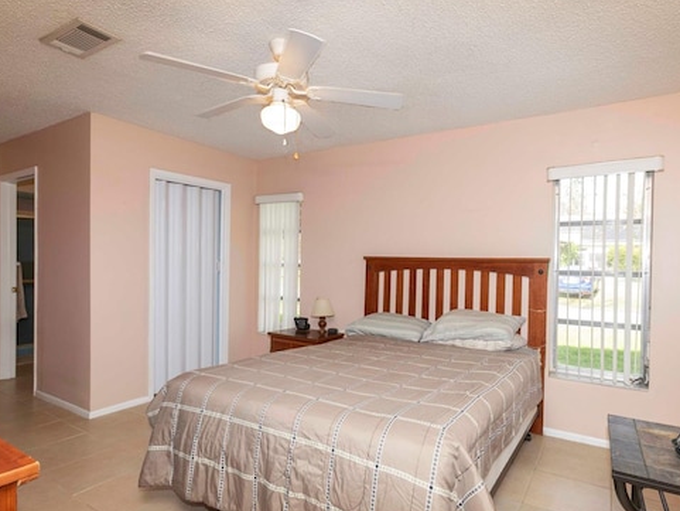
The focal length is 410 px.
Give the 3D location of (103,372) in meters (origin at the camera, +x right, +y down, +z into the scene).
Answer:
(-2.04, 1.03, 3.77)

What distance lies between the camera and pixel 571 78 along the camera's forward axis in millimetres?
2568

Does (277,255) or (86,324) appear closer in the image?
(86,324)

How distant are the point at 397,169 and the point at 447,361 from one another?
2.10m

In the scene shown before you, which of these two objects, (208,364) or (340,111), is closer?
(340,111)

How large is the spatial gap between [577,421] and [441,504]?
2.26 m

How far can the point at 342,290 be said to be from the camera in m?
4.44

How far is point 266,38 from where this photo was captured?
2.29 metres

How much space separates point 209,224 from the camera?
4816 millimetres

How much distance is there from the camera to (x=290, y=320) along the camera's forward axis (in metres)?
4.93

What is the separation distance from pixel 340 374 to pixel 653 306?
7.61 feet

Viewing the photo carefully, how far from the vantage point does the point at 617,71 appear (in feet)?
8.03

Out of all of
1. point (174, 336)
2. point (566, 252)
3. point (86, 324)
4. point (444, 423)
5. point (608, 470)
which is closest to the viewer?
point (444, 423)

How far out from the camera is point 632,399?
284 centimetres

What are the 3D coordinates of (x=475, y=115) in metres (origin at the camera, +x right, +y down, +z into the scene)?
(1.12, -1.15, 3.31)

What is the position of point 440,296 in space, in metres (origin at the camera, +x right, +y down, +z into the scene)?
(0.92, 0.37, 3.66)

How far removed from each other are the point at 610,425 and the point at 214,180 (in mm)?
4251

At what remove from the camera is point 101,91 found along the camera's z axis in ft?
10.4

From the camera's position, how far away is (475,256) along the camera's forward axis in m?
3.56

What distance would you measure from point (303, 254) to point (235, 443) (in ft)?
9.68

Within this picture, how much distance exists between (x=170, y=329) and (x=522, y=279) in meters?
3.53

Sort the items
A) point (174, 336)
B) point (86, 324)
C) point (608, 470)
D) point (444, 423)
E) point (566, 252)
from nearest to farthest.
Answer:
1. point (444, 423)
2. point (608, 470)
3. point (566, 252)
4. point (86, 324)
5. point (174, 336)

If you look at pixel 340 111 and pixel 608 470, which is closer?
pixel 608 470
